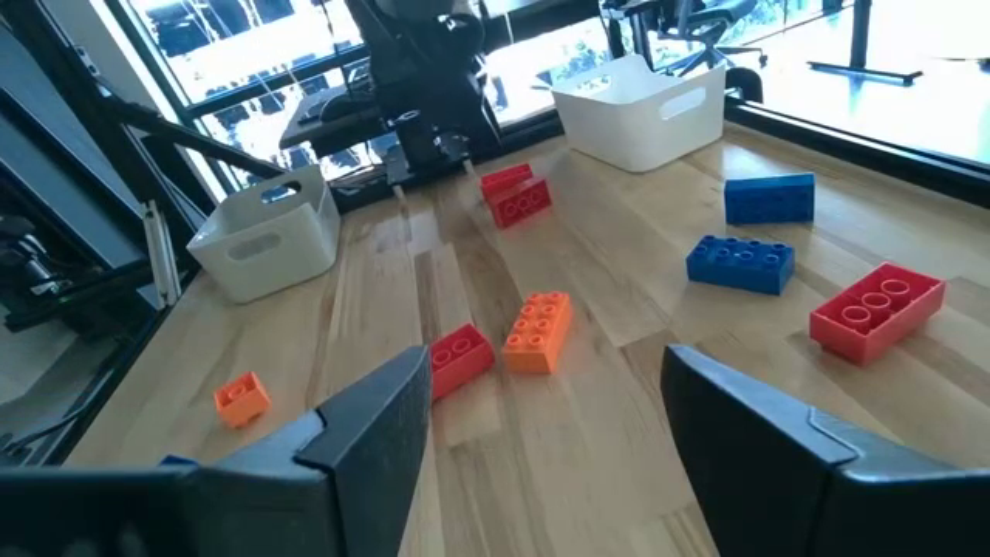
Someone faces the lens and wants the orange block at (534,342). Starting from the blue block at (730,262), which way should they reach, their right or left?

Right.

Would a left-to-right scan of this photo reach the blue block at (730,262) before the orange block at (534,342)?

No.

